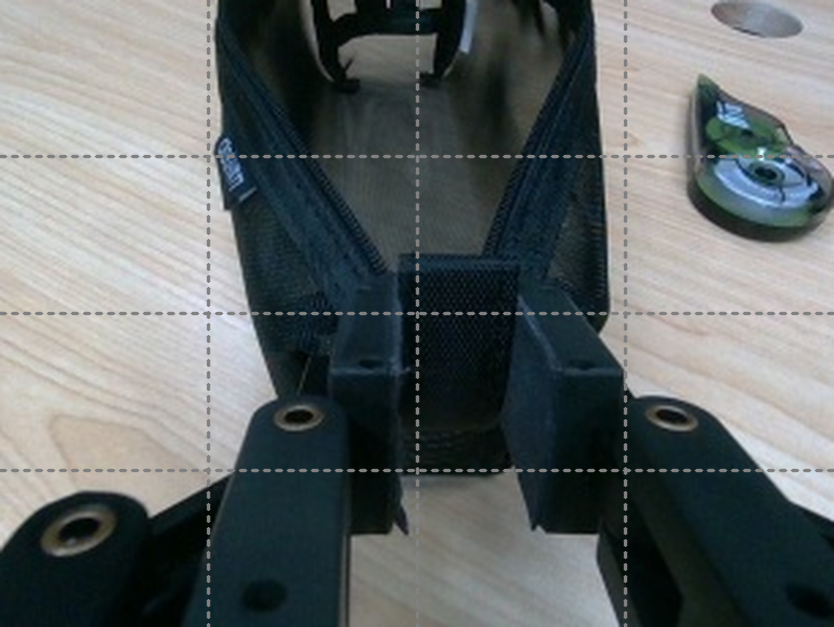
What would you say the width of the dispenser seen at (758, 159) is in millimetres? 57 mm
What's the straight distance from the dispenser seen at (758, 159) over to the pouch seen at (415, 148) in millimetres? 133 mm
